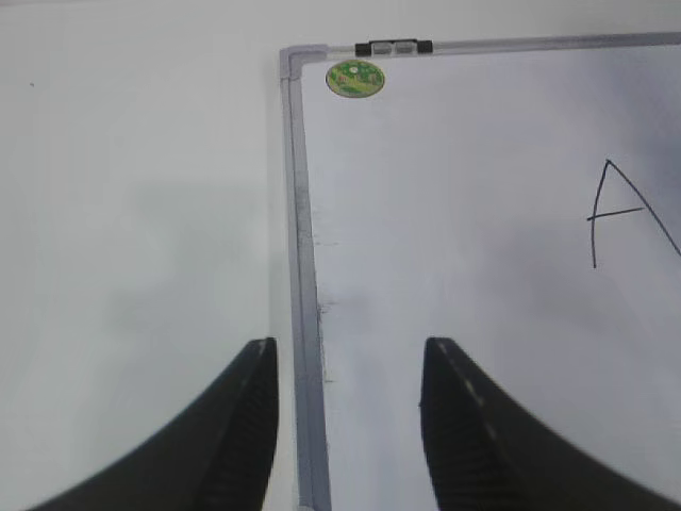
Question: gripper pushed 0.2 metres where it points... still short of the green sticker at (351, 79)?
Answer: yep

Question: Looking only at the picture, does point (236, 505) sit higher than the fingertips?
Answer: nope

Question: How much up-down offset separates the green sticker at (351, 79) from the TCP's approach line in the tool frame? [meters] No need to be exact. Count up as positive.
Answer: 0.04

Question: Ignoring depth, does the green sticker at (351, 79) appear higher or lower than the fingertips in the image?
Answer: higher

